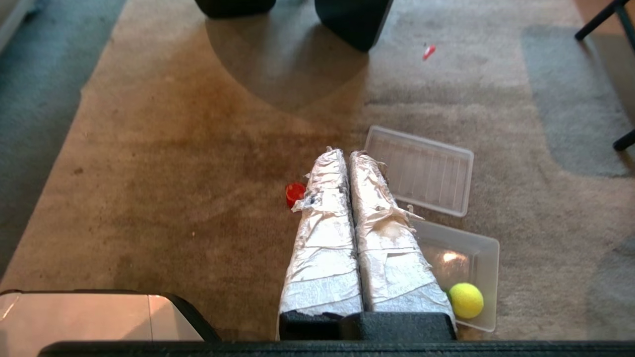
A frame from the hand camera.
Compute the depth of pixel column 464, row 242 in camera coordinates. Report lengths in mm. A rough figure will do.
689
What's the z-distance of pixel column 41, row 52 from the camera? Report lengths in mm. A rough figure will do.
972
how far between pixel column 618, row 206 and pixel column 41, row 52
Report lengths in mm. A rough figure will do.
1645
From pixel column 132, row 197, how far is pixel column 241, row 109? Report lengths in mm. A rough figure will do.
352
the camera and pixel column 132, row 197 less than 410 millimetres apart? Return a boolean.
false
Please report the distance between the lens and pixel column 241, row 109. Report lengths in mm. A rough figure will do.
877
